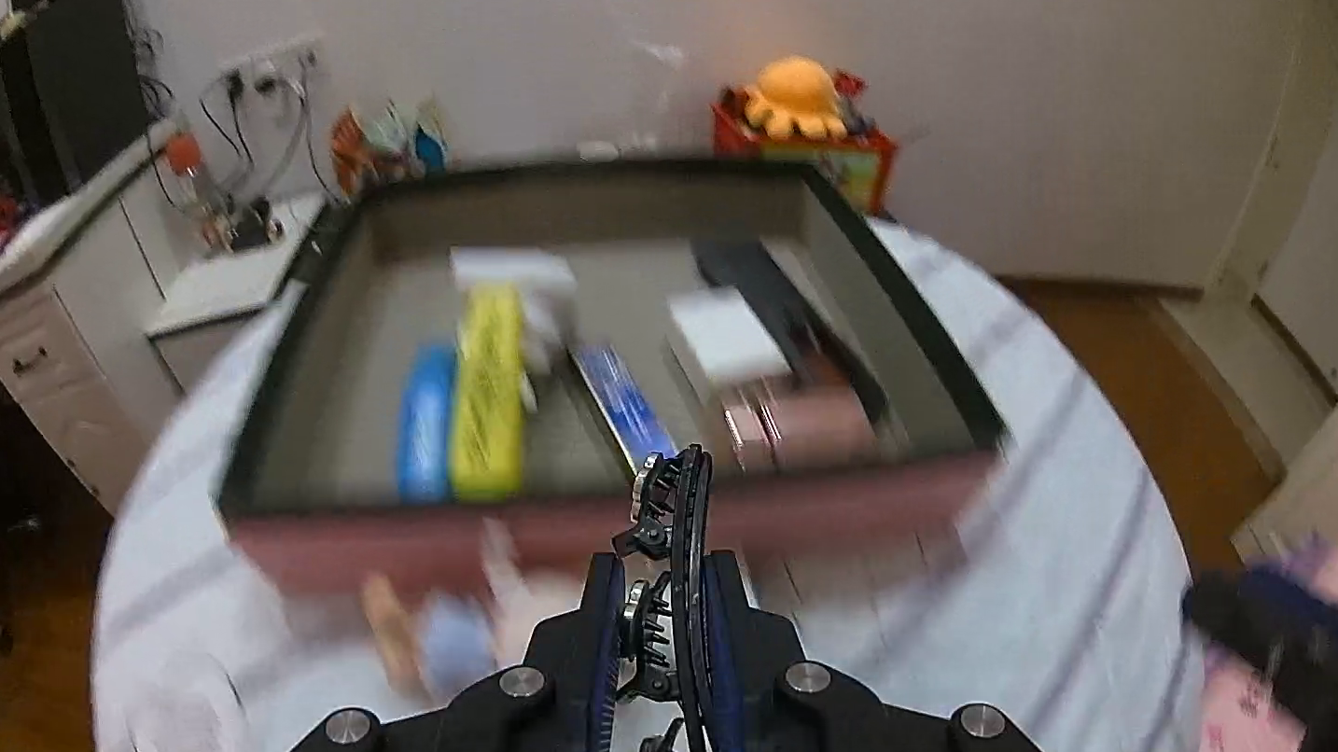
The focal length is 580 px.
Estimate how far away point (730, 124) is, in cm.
97.4
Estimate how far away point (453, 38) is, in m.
0.86
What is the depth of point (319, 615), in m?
0.18
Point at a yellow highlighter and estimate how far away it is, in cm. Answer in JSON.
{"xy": [485, 453], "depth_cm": 20.2}
